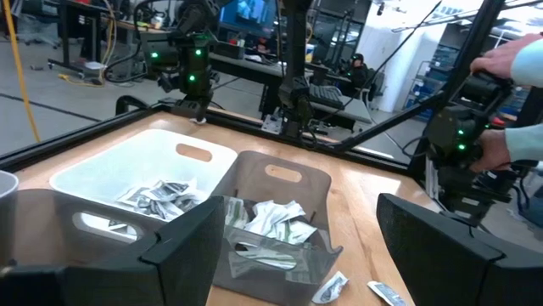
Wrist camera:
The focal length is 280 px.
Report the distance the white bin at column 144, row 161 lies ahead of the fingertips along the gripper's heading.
27.5 centimeters

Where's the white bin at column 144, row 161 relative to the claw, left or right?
Left

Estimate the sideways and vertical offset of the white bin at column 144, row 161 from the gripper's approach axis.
Left by 20.0 centimeters, down by 8.8 centimeters

